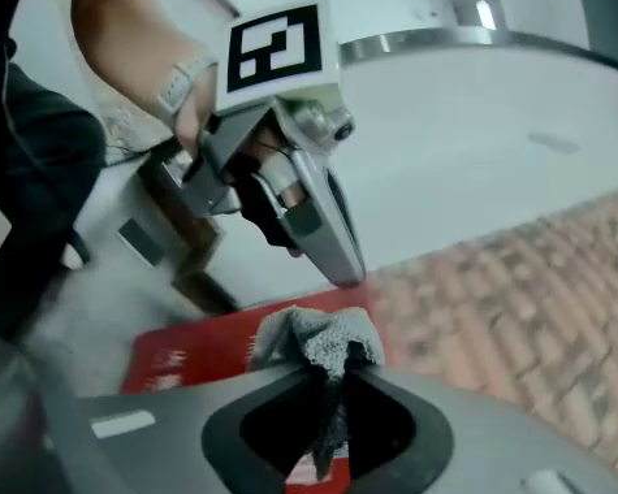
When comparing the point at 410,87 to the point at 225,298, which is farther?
the point at 225,298

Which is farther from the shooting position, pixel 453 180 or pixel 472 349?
pixel 453 180

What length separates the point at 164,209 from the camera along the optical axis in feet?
1.949

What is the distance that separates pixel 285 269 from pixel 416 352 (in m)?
0.385

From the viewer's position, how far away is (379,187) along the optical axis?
18.89 inches

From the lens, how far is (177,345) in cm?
30.8

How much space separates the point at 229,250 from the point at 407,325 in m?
0.505

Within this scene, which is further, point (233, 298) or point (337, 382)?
point (233, 298)

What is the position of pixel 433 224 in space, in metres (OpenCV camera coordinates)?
(0.330, -0.066, 0.461)

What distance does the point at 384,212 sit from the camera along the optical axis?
48.5 cm

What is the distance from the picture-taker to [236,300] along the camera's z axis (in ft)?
2.076

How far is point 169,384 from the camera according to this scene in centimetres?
24.5

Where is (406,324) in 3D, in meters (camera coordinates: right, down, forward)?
(0.202, 0.161, 0.359)

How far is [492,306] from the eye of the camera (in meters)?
0.288

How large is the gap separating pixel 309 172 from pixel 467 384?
392 mm

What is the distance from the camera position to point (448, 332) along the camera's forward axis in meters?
0.302

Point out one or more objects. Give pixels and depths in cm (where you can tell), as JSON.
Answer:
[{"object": "grey cloth", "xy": [320, 336]}, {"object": "red fire extinguisher box", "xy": [195, 346], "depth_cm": 28.7}]

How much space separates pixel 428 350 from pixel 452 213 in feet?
1.185
